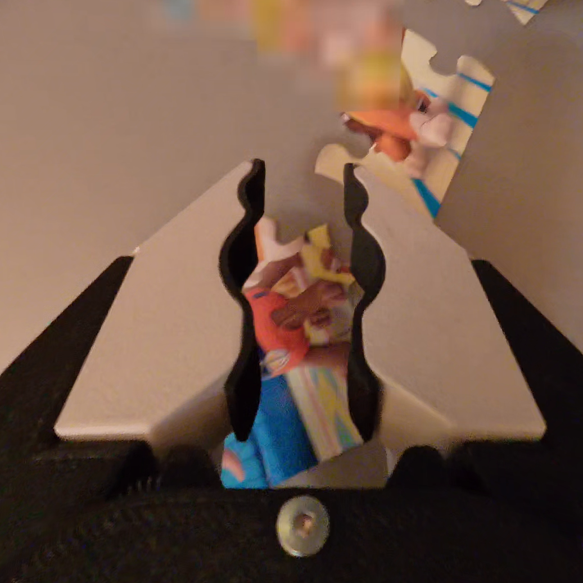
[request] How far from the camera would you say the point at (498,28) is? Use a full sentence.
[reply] The camera sees the point at (498,28) at a depth of 20.8 cm.
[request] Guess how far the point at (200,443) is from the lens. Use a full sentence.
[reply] The point at (200,443) has a depth from the camera of 7.4 cm.
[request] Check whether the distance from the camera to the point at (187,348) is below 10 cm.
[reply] Yes
